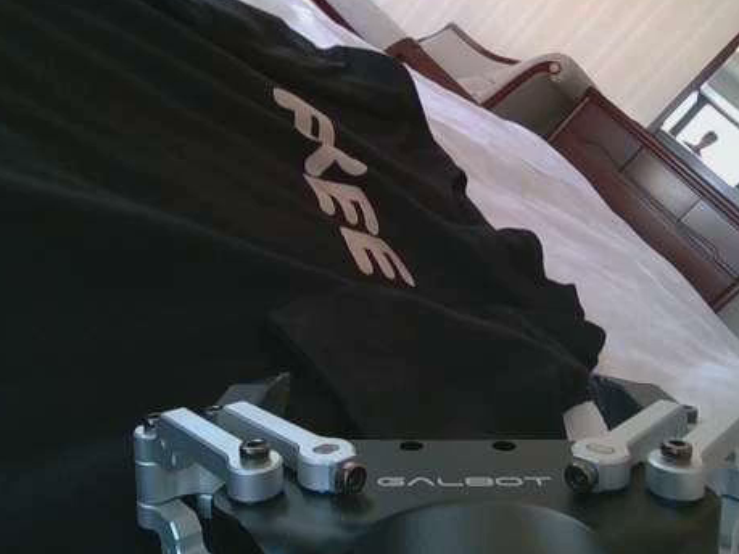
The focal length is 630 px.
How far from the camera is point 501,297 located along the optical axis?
418 mm

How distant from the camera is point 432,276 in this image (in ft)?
1.272

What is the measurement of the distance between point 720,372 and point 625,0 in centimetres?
318.9

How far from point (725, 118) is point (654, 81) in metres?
0.418

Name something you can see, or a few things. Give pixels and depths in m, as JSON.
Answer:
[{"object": "black sleeve", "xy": [419, 351], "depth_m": 0.280}]

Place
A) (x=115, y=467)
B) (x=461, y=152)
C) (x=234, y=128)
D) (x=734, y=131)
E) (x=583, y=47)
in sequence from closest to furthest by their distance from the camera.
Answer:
(x=115, y=467) → (x=234, y=128) → (x=461, y=152) → (x=734, y=131) → (x=583, y=47)

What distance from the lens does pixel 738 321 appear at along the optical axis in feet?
9.740

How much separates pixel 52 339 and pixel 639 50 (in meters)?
3.630

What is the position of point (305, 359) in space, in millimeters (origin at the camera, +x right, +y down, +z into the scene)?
(-23, 30, 234)

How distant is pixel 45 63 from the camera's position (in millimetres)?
259

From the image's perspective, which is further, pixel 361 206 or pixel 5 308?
pixel 361 206

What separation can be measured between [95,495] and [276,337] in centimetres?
9.0

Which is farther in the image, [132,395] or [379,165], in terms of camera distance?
[379,165]

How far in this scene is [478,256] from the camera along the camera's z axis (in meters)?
0.424

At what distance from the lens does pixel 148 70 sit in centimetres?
30.7

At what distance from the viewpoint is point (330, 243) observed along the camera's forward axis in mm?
317

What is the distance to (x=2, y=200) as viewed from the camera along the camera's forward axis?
0.197 m

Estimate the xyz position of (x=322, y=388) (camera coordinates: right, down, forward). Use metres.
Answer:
(-0.016, 0.040, 0.229)
